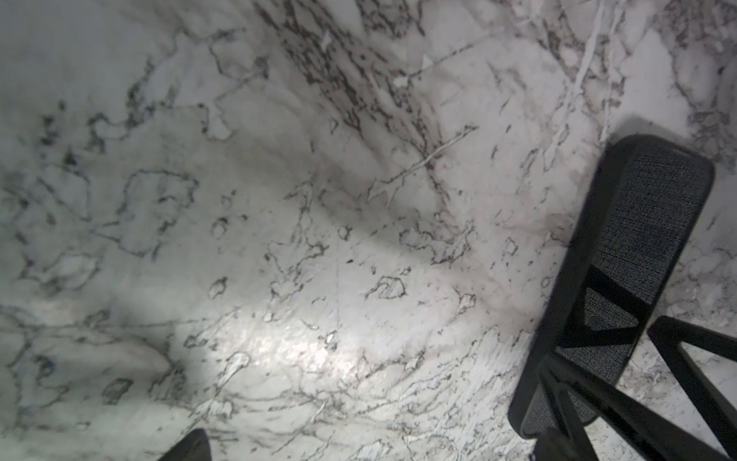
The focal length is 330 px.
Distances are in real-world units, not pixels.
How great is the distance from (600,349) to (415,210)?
0.441ft

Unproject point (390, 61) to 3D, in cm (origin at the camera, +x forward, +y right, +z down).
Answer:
(10.2, 0.7, -4.6)

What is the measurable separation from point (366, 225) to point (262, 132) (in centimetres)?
4.2

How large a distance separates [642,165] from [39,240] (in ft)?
0.686

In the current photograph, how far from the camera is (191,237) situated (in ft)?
0.302

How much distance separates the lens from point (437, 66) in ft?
0.354

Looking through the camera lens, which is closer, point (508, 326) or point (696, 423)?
point (508, 326)

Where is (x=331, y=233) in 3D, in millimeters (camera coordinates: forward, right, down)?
(108, -12, 1)

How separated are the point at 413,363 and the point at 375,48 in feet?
0.358

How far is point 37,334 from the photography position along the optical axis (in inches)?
3.27

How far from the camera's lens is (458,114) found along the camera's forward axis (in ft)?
0.379

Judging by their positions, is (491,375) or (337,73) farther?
(491,375)

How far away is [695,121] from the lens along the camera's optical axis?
0.168 meters

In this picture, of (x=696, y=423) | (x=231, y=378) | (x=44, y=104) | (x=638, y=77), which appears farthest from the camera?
(x=696, y=423)

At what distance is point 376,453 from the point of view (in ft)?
0.467

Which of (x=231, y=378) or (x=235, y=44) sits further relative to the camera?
(x=231, y=378)

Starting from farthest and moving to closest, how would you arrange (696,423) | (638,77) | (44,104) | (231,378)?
(696,423) → (638,77) → (231,378) → (44,104)

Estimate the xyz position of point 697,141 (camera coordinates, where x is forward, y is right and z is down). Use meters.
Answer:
(0.173, 0.168, -0.042)

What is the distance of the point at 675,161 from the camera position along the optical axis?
153 millimetres

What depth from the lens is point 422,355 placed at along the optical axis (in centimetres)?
13.8

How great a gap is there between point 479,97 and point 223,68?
8.0 centimetres

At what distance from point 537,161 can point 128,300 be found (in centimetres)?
14.7

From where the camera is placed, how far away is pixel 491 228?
134 millimetres
